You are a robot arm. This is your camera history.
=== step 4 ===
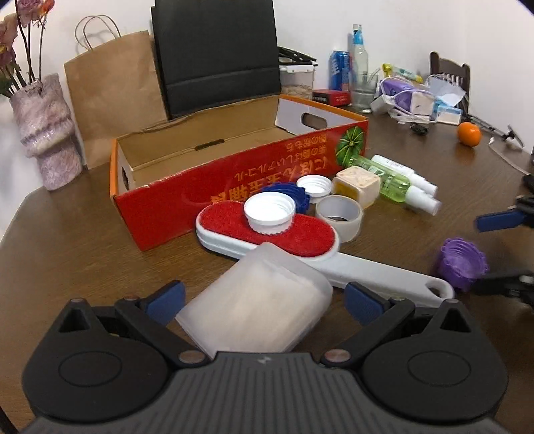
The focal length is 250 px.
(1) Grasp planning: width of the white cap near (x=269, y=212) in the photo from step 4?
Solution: approximately 0.039 m
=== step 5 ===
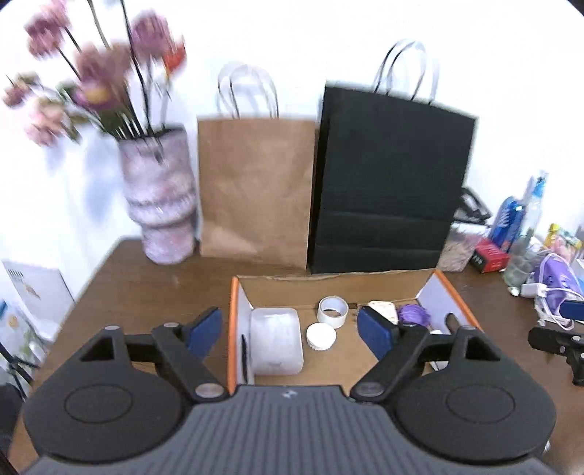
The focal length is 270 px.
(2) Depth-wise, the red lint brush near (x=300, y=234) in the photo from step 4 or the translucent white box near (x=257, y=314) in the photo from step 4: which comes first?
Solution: the translucent white box
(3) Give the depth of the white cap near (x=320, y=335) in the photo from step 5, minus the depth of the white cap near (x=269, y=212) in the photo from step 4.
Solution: 0.165 m
